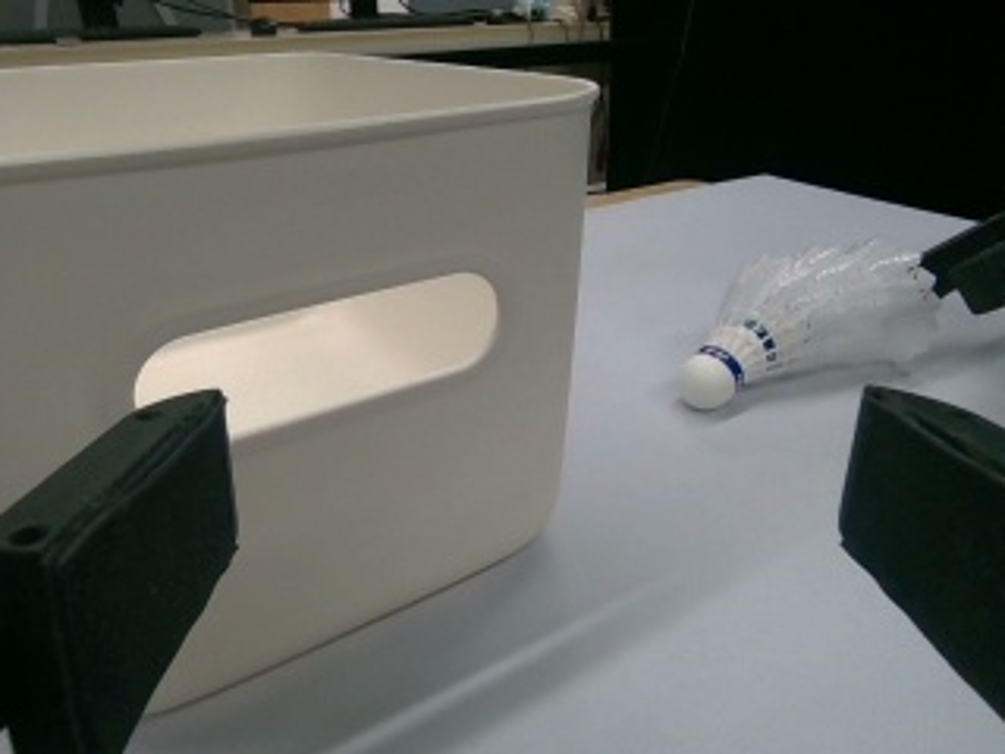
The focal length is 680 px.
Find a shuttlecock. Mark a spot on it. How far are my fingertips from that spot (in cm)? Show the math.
Where the fingertips would meet: pixel (520, 422), depth: about 11.4 cm
Shuttlecock: pixel (824, 306), depth: about 31.8 cm
Ahead = object depth - fingertip depth = 31.8 - 11.4 = 20.4 cm
Right of the fingertips: about 16.0 cm
Down from the fingertips: about -4.1 cm
Total distance = sqrt(ahead^2 + right^2 + down^2) = sqrt(20.4^2 + 16.0^2 + (-4.1)^2) = 26.2 cm
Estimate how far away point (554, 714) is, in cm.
18.4
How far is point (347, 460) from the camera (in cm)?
16.9
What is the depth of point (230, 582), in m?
0.169
